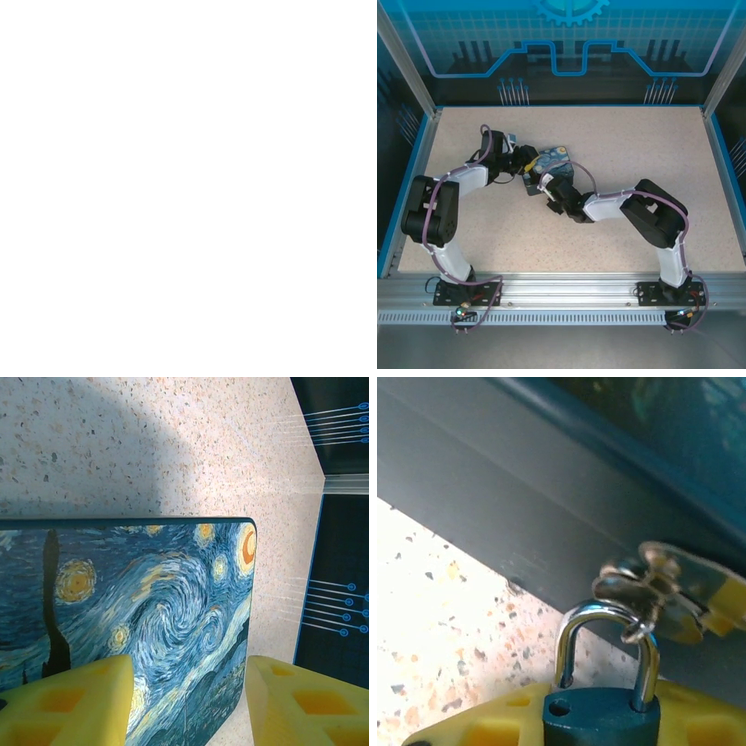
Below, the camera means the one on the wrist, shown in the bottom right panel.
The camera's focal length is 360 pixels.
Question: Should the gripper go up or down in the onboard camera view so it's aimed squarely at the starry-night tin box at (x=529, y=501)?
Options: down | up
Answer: up

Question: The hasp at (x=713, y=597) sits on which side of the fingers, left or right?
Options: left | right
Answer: right

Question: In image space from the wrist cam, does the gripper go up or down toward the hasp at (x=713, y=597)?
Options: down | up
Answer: up

